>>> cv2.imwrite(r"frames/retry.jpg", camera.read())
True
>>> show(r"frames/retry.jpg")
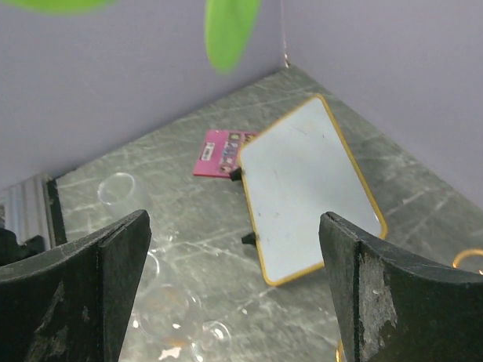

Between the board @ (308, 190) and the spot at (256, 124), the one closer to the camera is the board @ (308, 190).
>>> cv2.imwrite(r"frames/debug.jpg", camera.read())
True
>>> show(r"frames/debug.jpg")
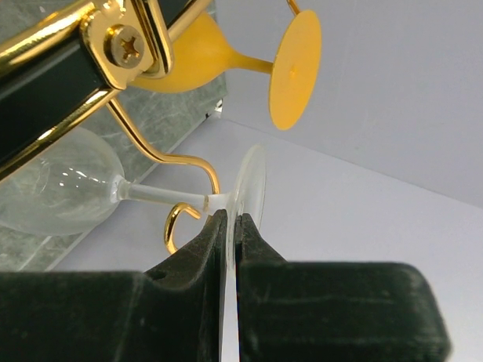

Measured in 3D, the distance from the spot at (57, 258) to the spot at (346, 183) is 461 mm.
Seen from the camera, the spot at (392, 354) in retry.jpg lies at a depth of 83 mm.
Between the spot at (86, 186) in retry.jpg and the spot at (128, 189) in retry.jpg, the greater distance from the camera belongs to the spot at (86, 186) in retry.jpg.
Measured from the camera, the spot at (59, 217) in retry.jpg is 688 mm away.
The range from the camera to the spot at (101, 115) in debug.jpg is 401 mm.
